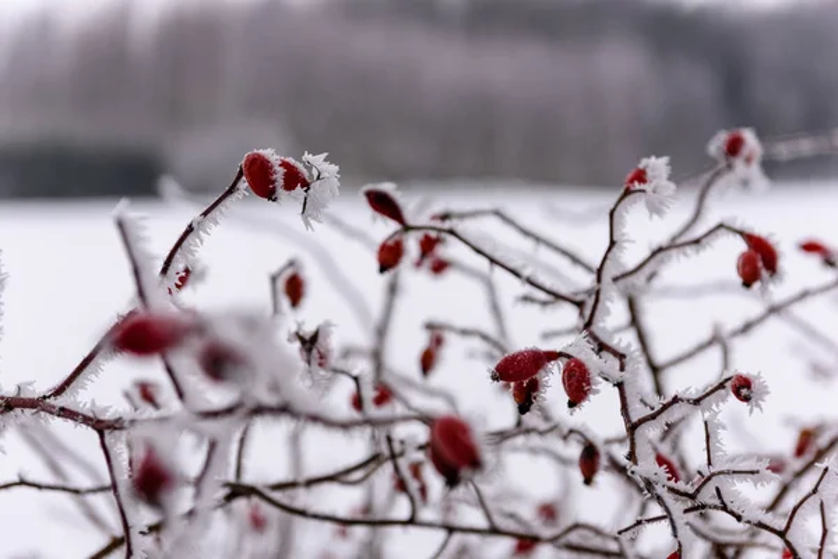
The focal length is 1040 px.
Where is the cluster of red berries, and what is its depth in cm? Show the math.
Location: (173, 337)
Edges: (118, 323), (246, 361)
Apparent size = √((246 − 118)² + (361 − 323)²) = 134 px
True size ≈ 3.2 cm
Depth = focal length × true size ÷ apparent size = 1040 × 3.2 ÷ 134 = 24.8 cm
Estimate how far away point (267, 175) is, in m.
0.339
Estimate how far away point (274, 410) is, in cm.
25.0
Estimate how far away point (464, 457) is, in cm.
25.7
